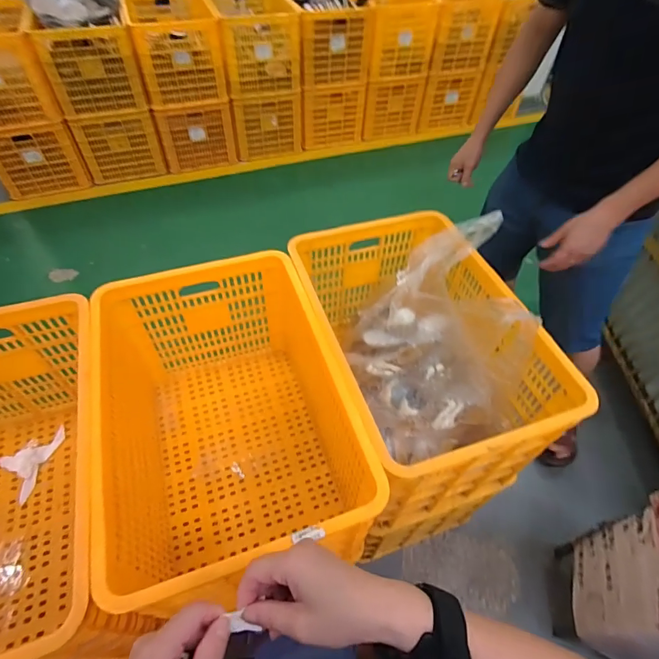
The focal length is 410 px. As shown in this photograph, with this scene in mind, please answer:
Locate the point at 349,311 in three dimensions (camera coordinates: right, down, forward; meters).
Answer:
(0.061, -0.055, 1.230)

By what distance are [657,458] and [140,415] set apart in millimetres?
1517

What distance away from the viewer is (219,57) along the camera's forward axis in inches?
83.82

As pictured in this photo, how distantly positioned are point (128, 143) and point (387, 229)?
1879 millimetres

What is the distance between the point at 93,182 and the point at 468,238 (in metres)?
2.199

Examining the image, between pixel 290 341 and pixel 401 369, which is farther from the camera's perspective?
pixel 290 341

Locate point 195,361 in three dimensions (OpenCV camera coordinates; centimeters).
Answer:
(-36.7, 8.7, 112.1)

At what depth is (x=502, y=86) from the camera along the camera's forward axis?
103.0 centimetres

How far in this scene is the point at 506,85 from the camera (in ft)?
3.369

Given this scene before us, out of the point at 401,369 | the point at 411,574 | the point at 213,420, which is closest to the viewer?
the point at 401,369

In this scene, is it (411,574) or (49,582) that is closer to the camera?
(49,582)

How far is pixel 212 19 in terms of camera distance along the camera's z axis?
2.035 m

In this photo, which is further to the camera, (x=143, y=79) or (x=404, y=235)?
(x=143, y=79)

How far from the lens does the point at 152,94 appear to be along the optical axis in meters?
2.105

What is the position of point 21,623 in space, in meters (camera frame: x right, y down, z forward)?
(-0.592, 0.565, 0.788)

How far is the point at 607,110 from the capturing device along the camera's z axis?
771 millimetres

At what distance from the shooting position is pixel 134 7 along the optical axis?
2.184 metres

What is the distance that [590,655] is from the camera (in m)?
1.056

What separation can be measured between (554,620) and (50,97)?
2851mm

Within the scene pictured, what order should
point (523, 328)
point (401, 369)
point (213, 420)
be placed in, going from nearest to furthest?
point (523, 328) → point (401, 369) → point (213, 420)

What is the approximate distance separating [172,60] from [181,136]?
0.370m

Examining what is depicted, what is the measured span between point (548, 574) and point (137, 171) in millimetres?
2640

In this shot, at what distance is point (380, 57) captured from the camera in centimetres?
245.5
